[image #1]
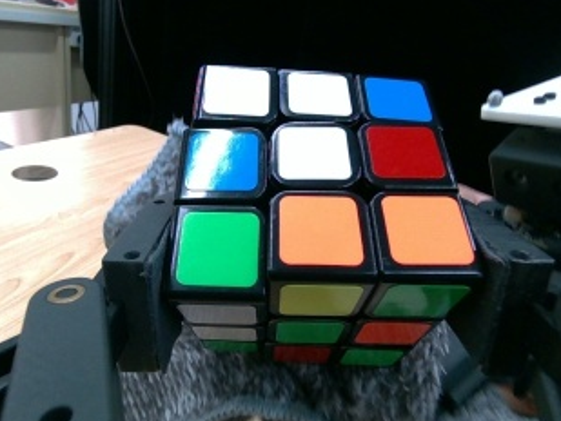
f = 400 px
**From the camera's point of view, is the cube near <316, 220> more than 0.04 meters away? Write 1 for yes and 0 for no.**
1

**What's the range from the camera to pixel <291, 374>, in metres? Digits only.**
0.137

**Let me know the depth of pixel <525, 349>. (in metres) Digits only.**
0.077

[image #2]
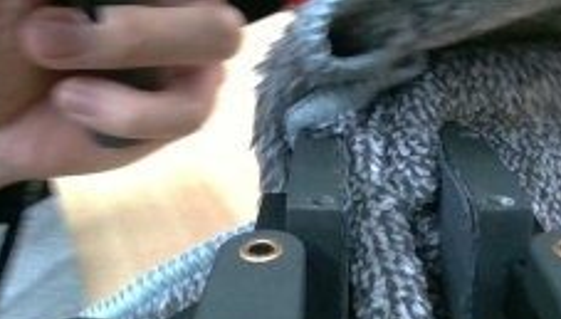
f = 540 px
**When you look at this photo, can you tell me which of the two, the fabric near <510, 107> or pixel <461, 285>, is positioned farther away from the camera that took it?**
fabric near <510, 107>

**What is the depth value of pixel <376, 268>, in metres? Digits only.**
0.078

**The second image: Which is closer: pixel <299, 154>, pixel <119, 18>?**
pixel <299, 154>

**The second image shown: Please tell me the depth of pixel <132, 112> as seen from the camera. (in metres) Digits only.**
0.171

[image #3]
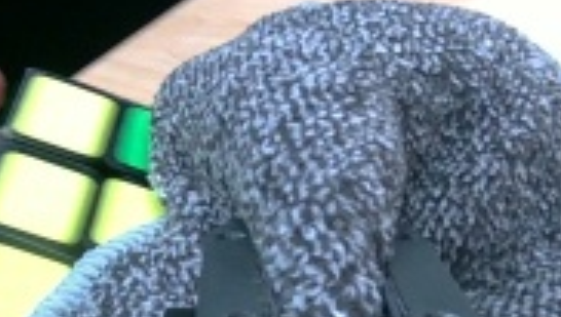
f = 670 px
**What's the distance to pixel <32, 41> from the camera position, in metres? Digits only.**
1.049

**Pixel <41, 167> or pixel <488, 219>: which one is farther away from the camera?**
pixel <41, 167>

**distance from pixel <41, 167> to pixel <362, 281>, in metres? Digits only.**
0.113

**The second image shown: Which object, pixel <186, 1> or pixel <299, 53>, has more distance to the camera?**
pixel <186, 1>

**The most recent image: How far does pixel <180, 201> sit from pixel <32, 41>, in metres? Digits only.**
1.024

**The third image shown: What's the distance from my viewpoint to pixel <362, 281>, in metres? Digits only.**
0.081

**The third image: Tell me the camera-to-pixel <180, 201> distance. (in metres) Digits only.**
0.112

